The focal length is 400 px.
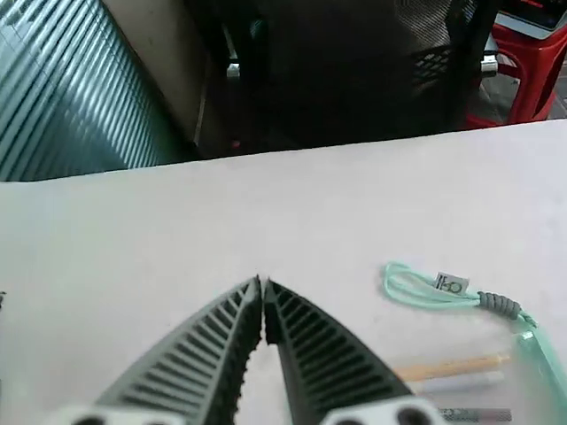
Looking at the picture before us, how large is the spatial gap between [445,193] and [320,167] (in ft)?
0.512

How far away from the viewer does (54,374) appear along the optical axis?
426 mm

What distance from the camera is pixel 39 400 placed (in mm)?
412

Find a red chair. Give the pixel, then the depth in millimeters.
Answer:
(532, 53), 1142 millimeters

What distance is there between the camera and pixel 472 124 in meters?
1.397

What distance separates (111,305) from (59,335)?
63mm

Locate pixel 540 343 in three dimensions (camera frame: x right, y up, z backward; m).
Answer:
(0.226, -0.117, -0.354)

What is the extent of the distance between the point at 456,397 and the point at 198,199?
0.369 m

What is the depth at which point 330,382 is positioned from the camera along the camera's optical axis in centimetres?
8.9

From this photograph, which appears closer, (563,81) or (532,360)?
(532,360)

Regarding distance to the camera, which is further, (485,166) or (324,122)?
(324,122)

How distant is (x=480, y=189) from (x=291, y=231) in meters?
0.223

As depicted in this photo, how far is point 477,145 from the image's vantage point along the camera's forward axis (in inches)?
19.61

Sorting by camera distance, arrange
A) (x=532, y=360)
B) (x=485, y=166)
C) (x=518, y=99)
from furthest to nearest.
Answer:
1. (x=518, y=99)
2. (x=485, y=166)
3. (x=532, y=360)

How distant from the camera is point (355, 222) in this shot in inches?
18.37

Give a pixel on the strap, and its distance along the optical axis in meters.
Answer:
(416,287), 0.407 meters

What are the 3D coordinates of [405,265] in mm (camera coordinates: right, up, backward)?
(128, -57, -423)

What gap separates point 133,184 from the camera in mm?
575

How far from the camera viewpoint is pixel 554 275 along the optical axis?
0.386m
